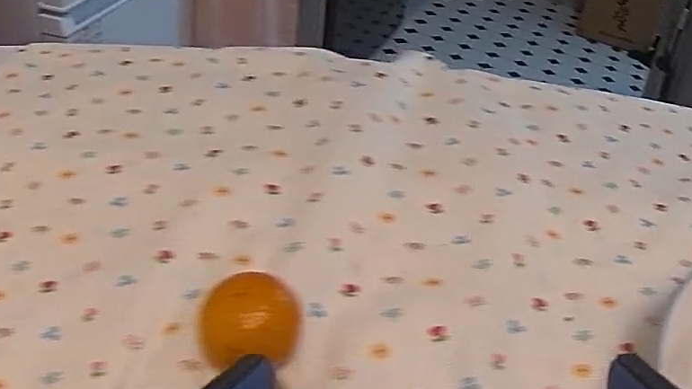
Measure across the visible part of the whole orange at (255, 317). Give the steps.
Real size ≈ 3.7 cm
Endpoints: (199, 323), (299, 314)
Size in the image = √((299 − 199)² + (323 − 314)²) = 100 px
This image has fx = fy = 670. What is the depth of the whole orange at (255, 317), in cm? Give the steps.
Depth = focal length × real size / size in the image = 670 × 3.7 / 100 = 24.8 cm
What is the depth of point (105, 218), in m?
0.292
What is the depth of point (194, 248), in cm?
28.8
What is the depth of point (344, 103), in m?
0.389
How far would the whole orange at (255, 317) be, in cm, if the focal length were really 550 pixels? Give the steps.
Depth = focal length × real size / size in the image = 550 × 3.7 / 100 = 20.4 cm
